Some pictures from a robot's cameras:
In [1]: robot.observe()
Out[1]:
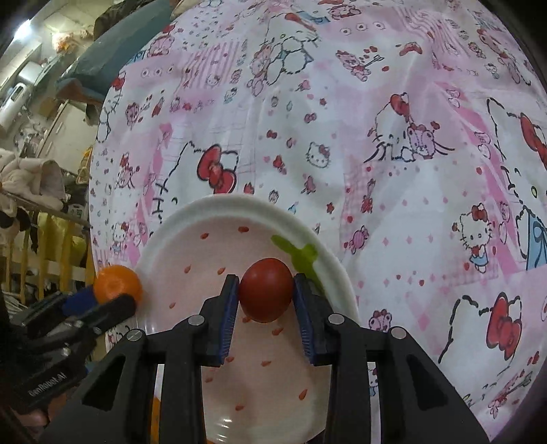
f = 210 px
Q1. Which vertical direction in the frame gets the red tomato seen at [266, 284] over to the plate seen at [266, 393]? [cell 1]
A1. Down.

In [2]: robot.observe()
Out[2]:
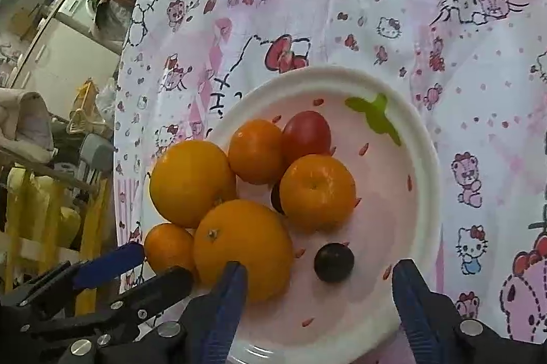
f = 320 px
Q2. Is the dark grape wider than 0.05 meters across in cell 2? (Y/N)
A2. N.

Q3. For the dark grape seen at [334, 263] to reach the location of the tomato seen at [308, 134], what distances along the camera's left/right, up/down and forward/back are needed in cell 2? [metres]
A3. Left by 0.01 meters, up by 0.07 meters and forward by 0.02 meters.

